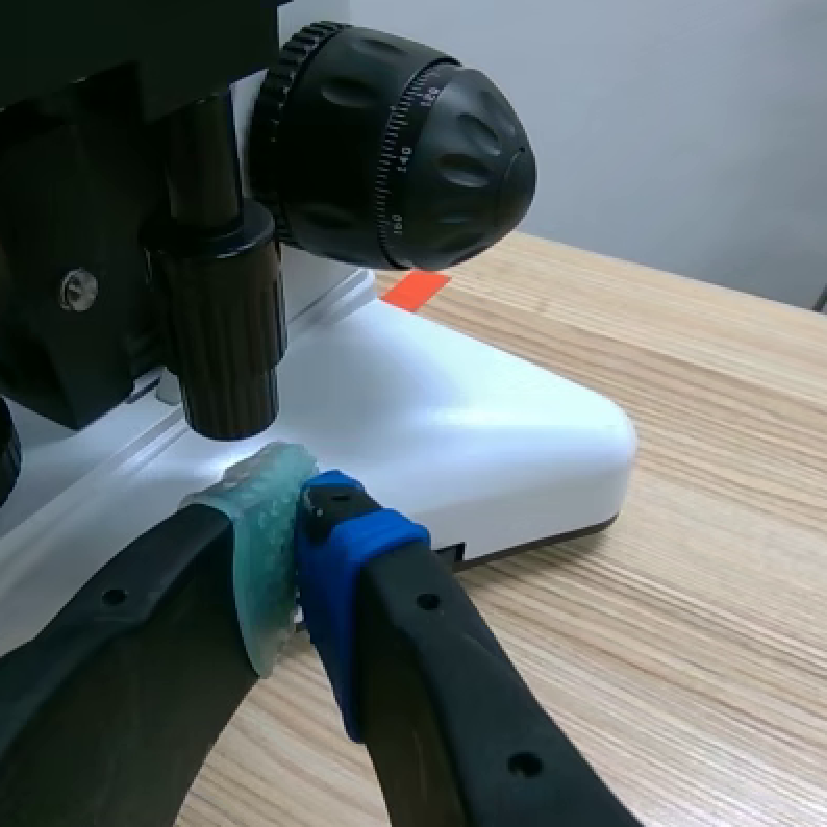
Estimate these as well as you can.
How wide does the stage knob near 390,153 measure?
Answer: 67 millimeters
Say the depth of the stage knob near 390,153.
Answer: 178 millimeters
